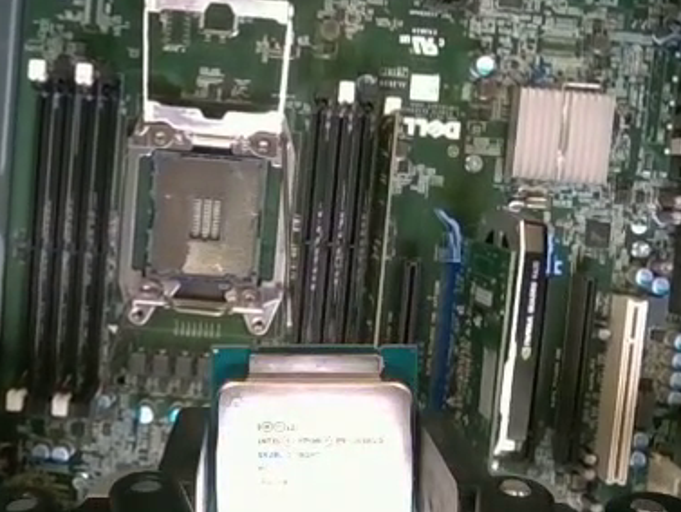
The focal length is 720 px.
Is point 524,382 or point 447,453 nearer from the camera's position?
point 447,453

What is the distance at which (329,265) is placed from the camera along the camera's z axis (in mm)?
330

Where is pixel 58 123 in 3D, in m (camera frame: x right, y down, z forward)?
(-0.127, -0.059, 0.307)

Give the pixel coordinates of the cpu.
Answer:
(313, 465)

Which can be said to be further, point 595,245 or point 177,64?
point 595,245

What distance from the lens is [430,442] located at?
143mm

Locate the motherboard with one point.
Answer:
(403, 116)

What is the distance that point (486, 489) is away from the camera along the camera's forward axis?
0.114 m

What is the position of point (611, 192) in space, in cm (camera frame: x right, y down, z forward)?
(12.5, -3.0, 34.6)

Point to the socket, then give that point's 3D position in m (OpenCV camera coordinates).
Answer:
[206, 214], at (-0.061, -0.019, 0.321)

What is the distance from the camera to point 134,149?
313mm

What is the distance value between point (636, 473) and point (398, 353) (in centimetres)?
24.1

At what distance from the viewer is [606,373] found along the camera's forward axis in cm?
35.0

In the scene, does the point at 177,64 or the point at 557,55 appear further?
the point at 557,55

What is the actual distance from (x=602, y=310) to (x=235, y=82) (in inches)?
7.94

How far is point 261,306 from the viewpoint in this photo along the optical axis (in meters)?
0.328

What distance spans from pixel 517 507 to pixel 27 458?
11.13 inches

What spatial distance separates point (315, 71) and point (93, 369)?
6.74 inches

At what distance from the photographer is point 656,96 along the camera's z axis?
343 millimetres

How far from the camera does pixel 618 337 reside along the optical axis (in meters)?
0.341
